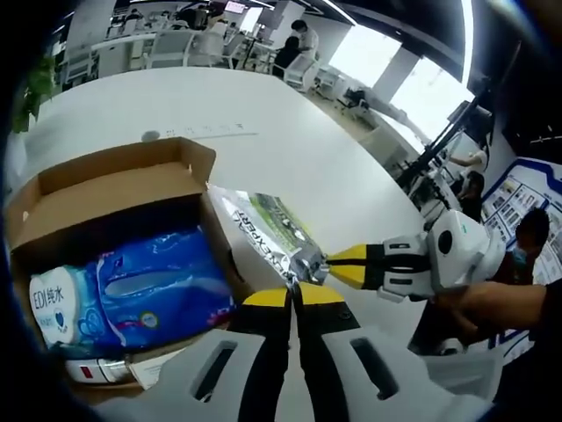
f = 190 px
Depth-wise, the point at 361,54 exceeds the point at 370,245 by 332.9 centimeters.
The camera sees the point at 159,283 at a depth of 11.7 centimeters.
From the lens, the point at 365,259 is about 18.8 centimeters away.
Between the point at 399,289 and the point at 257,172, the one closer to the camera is the point at 399,289.
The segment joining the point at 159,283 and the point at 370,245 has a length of 21.9 centimeters.
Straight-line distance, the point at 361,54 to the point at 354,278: 561.6 centimeters.
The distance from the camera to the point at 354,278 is 17.8 centimeters.
